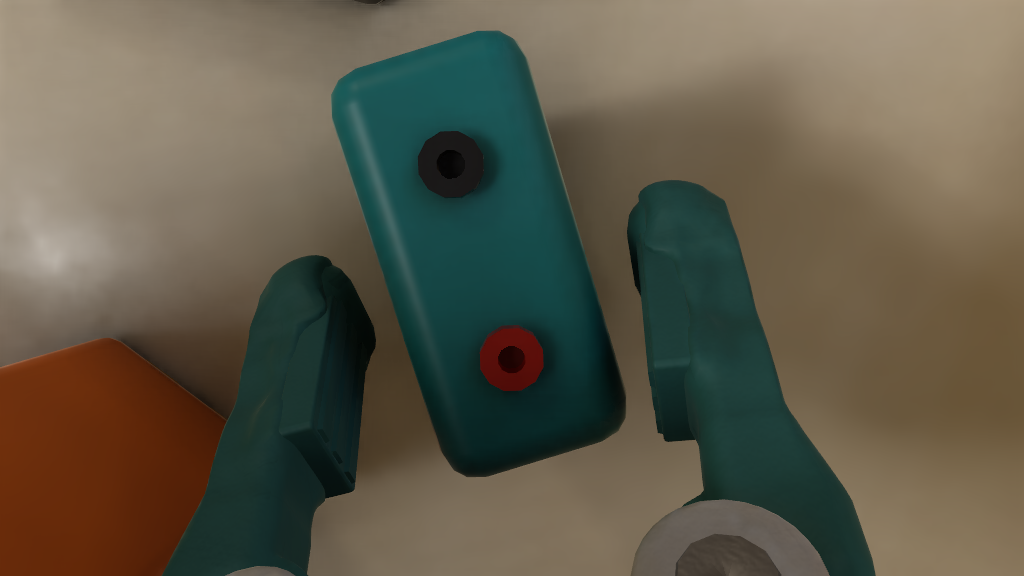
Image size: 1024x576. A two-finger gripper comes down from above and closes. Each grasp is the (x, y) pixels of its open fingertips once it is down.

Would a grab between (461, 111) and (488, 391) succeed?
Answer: No

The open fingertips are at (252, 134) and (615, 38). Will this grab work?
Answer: Yes

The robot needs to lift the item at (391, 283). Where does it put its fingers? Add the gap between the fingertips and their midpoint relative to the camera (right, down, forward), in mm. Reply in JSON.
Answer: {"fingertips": [[348, 296], [622, 210]], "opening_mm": 52, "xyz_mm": [-5, -6, 122]}

